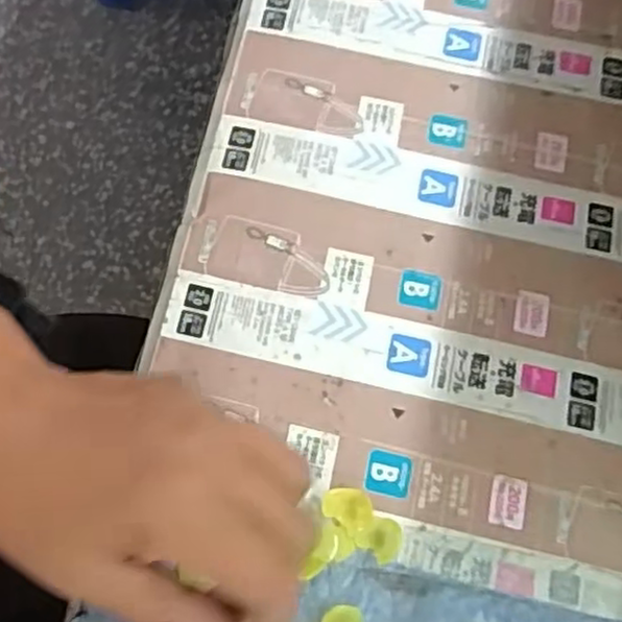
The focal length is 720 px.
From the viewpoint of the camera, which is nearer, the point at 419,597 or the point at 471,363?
the point at 419,597

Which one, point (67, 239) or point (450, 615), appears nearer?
point (450, 615)

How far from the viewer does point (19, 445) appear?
0.225 metres

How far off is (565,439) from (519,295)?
0.074 meters

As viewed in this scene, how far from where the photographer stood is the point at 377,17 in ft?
1.470

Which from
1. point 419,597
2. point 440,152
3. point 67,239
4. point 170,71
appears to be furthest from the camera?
point 170,71

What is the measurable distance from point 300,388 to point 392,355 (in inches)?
1.94

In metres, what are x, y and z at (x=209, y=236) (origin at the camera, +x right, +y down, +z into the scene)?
(-0.054, -0.037, 0.374)

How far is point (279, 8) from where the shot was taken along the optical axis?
1.446 feet

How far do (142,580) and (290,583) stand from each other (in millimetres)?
50

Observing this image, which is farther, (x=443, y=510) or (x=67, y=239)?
(x=67, y=239)

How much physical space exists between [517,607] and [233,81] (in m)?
0.305

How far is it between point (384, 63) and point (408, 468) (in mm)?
232

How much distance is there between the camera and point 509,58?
0.451 m

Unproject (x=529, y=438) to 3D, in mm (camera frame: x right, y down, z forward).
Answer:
(100, 62, 360)

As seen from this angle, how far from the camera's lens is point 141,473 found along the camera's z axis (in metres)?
0.216

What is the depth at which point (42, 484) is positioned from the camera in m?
0.218

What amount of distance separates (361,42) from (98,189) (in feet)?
2.837

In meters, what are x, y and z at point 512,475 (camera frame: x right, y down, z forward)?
(0.091, 0.078, 0.352)

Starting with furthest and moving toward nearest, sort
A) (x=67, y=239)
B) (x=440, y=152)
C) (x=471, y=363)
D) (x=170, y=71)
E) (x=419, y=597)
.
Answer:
1. (x=170, y=71)
2. (x=67, y=239)
3. (x=440, y=152)
4. (x=471, y=363)
5. (x=419, y=597)

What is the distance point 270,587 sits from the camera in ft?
0.746

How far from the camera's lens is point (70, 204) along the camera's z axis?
1.203 m

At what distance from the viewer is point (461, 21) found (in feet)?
1.501
